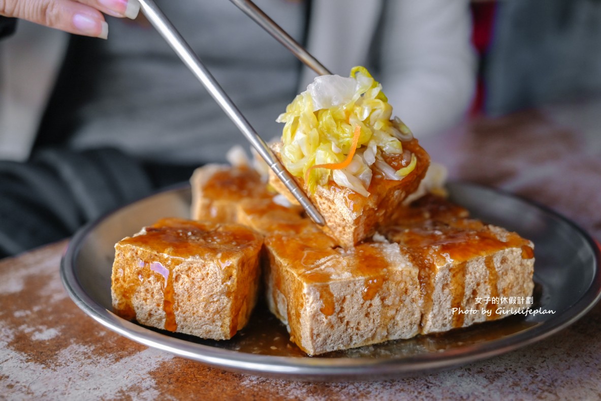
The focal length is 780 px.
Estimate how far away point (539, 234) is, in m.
0.349
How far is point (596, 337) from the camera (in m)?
0.292
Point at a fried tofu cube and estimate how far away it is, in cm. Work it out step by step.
Location: (357, 207)
Opposite edges: (291, 202), (423, 177)
Span in pixels = sqrt((423 - 291)^2 + (202 - 177)^2) = 134 px
Physical span ≈ 5.0 cm
Depth = focal length * physical span / span in pixels = 780 * 5.0 / 134 = 29.1 cm
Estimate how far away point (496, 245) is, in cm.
29.1
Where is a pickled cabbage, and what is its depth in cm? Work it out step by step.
Location: (342, 133)
Opposite edges: (282, 134), (410, 131)
Span in pixels = sqrt((410 - 282)^2 + (134 - 131)^2) = 128 px
Physical span ≈ 4.8 cm
Depth = focal length * physical span / span in pixels = 780 * 4.8 / 128 = 29.2 cm
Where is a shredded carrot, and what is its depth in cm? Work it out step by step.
Location: (344, 161)
Opposite edges: (305, 181), (360, 133)
Span in pixels = sqrt((360 - 305)^2 + (181 - 133)^2) = 73 px
Physical span ≈ 2.7 cm
Depth = focal length * physical span / span in pixels = 780 * 2.7 / 73 = 28.8 cm
